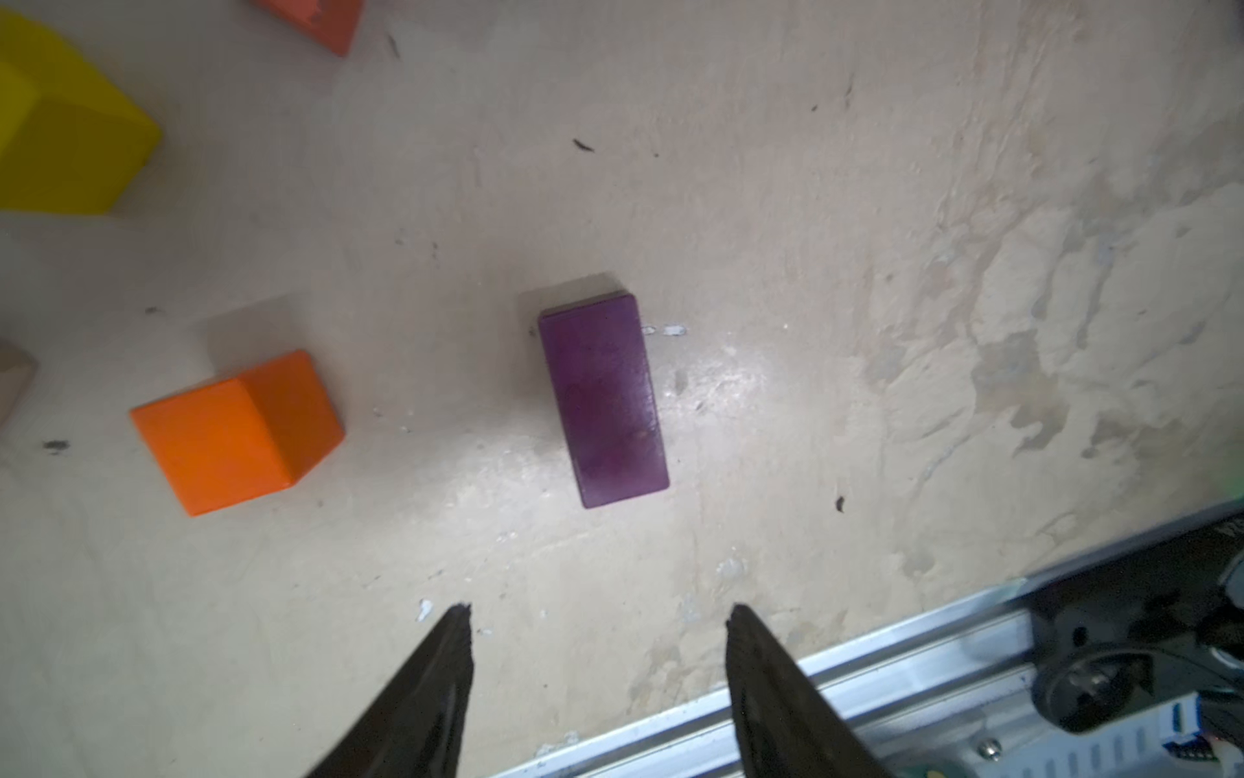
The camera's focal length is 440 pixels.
Before I do anything, I need to know how wide the purple oblong brick is. (Unit: millimetres) I'd estimate 28 mm.
Give the depth of the purple oblong brick relative to the camera. (Unit: millimetres) Its depth is about 127 mm.
What size is the purple oblong brick along its longest edge (millimetres)? Probably 59 mm.
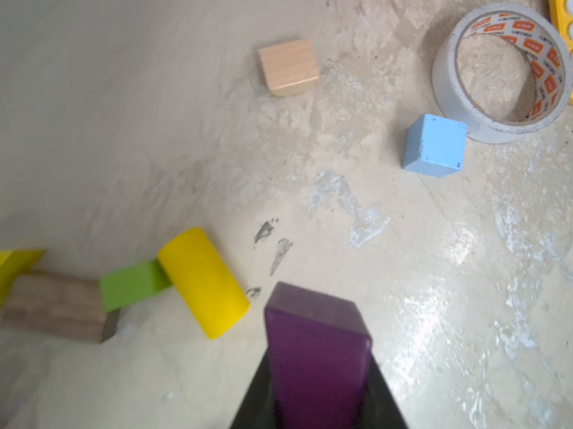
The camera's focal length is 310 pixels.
Give the depth of the yellow cylinder relative to the camera. (Unit: millimetres) Its depth is about 173 mm.
What size is the yellow cylinder along its longest edge (millimetres)? Probably 57 mm.
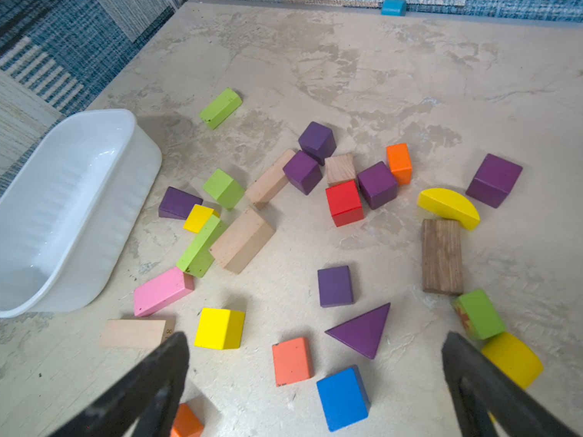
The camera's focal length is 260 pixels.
Give the depth of the purple wedge relative to the camera. (Unit: millimetres) Its depth is about 203 mm.
